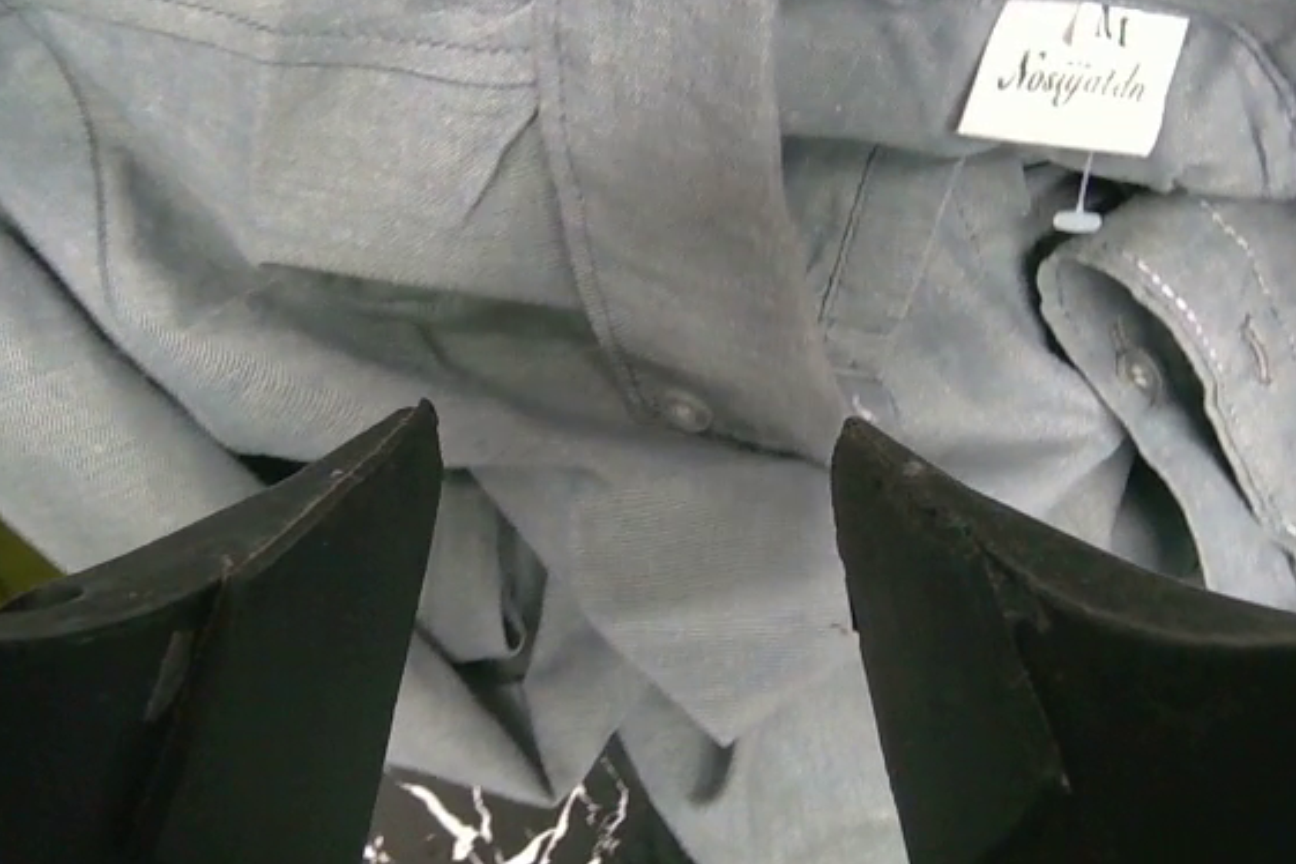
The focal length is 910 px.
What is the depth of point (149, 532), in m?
0.18
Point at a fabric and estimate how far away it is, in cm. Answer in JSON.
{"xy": [562, 142], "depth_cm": 13.0}
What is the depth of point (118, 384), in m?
0.18
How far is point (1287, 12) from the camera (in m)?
0.13
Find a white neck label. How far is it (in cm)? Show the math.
Pixel: (1077, 72)
Opposite edges: (1063, 147), (1083, 3)
Size in the image = √((1083 − 1063)² + (147 − 3)²) = 145 px
Actual size ≈ 2.2 cm
Distance from the camera = focal length × actual size / size in the image = 910 × 2.2 / 145 = 13.8 cm
